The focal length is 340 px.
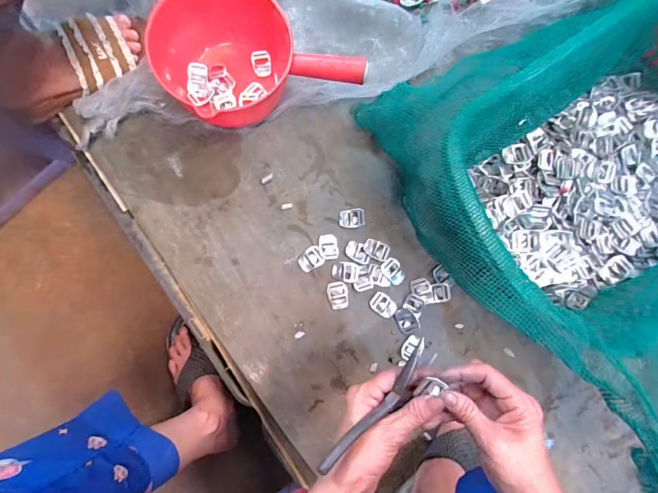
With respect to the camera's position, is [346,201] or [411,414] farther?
[346,201]

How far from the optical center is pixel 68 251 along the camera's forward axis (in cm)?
62.8

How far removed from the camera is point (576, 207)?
0.458m

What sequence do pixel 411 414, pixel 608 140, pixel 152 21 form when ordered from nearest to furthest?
pixel 411 414 → pixel 152 21 → pixel 608 140

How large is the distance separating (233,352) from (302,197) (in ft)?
0.821

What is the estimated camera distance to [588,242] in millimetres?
465

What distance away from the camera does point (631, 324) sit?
0.396 metres

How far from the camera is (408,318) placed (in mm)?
510

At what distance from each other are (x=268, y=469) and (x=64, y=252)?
54.2 cm

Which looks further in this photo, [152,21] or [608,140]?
[608,140]

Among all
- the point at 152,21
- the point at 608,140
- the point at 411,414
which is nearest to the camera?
the point at 411,414

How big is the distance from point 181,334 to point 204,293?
15.1 centimetres

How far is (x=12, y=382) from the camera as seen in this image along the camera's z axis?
615 mm

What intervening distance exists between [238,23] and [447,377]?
523 millimetres

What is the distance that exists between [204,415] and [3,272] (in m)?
0.473

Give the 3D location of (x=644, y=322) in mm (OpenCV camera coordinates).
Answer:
(361, 87, 392)

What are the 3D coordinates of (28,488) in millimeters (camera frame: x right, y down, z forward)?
(-254, 205, 290)

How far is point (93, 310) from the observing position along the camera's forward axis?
2.040 feet

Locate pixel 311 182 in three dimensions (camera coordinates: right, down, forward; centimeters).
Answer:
(-2.6, -9.9, 52.7)

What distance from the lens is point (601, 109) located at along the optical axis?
1.592 ft

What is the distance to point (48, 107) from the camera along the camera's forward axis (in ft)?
1.662

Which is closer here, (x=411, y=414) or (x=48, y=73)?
(x=411, y=414)

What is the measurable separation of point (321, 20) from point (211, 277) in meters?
0.437
